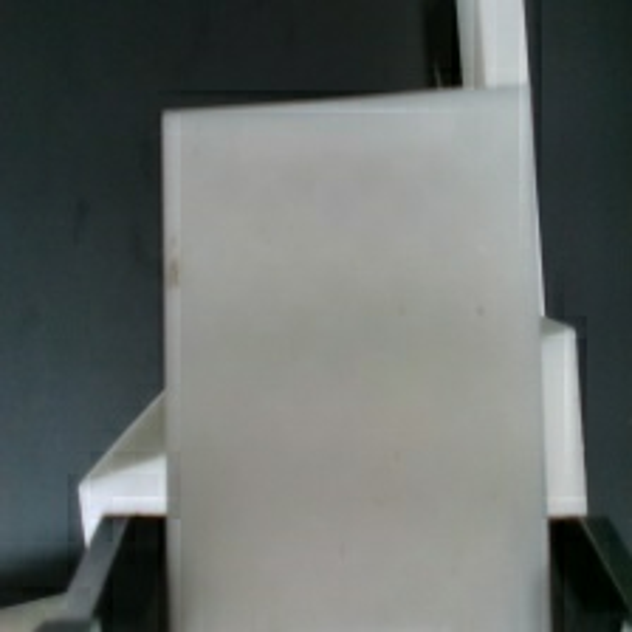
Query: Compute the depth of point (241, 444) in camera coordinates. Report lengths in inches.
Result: Estimated at 4.0 in.
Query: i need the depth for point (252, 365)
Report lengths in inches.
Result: Close to 4.0 in.
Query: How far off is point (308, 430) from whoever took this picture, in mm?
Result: Somewhere near 102 mm.
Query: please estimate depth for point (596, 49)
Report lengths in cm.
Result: The depth is 23.6 cm.
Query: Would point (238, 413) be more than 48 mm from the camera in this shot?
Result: Yep
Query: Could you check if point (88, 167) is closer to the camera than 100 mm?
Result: Nope
